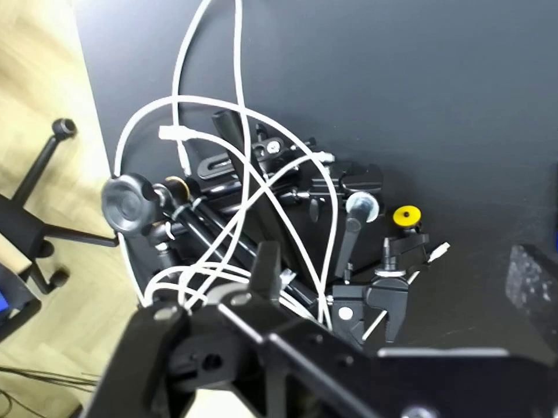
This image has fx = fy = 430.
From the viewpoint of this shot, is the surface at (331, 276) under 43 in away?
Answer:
yes
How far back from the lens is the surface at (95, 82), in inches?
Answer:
22.3 in
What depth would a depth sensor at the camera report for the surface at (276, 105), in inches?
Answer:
21.0 in
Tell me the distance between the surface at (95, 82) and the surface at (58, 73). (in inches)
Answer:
39.9 in
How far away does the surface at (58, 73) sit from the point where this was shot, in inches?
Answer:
56.1 in
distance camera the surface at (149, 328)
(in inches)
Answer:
4.1 in
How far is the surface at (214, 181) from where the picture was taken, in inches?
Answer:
23.0 in
